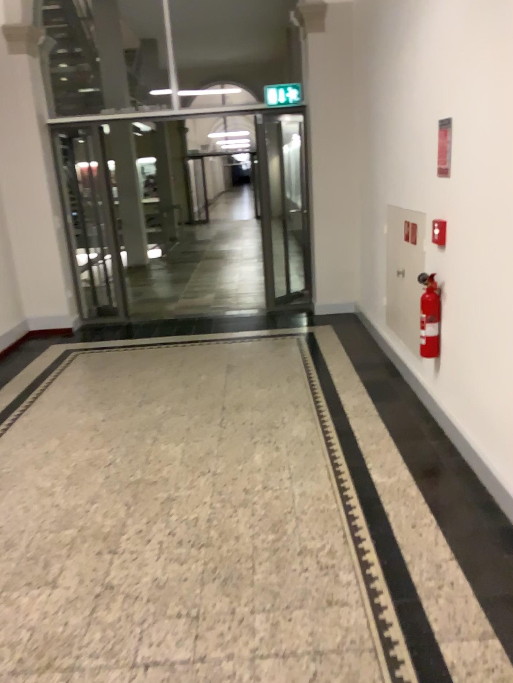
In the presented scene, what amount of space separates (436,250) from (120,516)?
2.19 metres

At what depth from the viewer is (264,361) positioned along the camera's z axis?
4.82 meters

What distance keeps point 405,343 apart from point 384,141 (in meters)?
1.54

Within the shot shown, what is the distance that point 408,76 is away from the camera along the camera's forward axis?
3.53 metres

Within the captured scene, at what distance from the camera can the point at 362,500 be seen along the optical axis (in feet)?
9.00

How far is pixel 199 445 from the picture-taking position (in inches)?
134

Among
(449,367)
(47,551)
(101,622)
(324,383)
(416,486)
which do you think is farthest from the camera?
(324,383)

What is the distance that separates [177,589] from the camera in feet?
7.33

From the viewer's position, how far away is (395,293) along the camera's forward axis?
4.31 meters

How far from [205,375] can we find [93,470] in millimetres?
1539

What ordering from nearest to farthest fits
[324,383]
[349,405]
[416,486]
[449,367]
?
[416,486], [449,367], [349,405], [324,383]

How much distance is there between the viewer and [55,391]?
14.5ft

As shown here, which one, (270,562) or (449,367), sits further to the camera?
(449,367)

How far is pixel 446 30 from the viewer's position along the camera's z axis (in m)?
2.83

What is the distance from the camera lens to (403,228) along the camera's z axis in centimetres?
389

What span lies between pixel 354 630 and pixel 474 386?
54.0 inches

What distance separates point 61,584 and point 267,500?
0.99 metres

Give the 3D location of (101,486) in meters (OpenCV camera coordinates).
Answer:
(-0.81, 0.76, 3.01)

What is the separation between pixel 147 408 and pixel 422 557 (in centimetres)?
225

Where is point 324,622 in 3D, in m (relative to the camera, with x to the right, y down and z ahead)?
(0.24, 0.99, 2.03)

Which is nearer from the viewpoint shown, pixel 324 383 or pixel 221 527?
pixel 221 527

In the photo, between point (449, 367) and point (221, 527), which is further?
point (449, 367)

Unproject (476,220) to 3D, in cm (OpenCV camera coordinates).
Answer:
(104, -57, 269)
